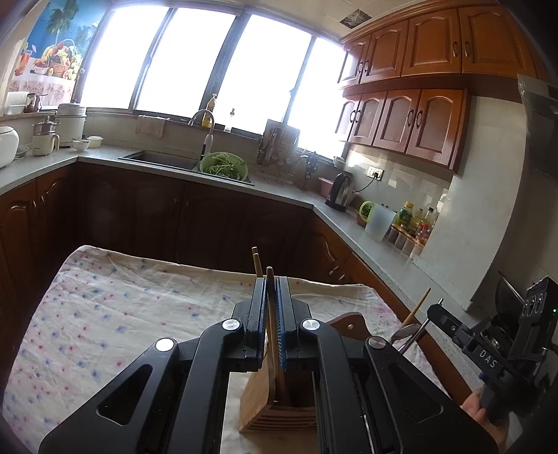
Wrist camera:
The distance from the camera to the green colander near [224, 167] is 128.5 centimetres.
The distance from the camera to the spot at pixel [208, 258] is 123.7 centimetres.
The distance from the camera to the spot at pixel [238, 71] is 142.4 centimetres.
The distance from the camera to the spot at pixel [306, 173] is 152.5 centimetres.
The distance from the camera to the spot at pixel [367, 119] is 123.1 centimetres.
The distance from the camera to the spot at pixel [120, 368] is 19.3 centimetres.
